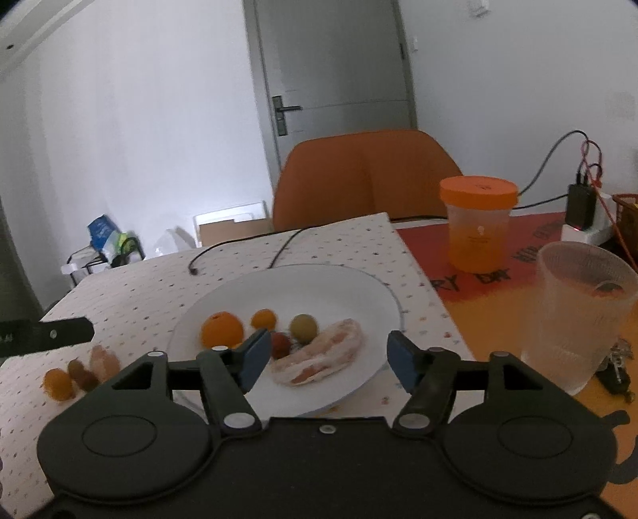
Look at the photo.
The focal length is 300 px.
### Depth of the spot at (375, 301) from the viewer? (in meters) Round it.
0.26 meters, roughly.

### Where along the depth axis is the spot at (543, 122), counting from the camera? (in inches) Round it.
About 23 inches from the camera.

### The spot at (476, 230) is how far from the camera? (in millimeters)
I'd say 306 millimeters.

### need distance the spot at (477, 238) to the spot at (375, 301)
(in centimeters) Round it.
~15 centimeters

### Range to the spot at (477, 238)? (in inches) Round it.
The camera is 12 inches from the spot at (477, 238).

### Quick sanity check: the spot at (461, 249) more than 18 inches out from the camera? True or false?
False.

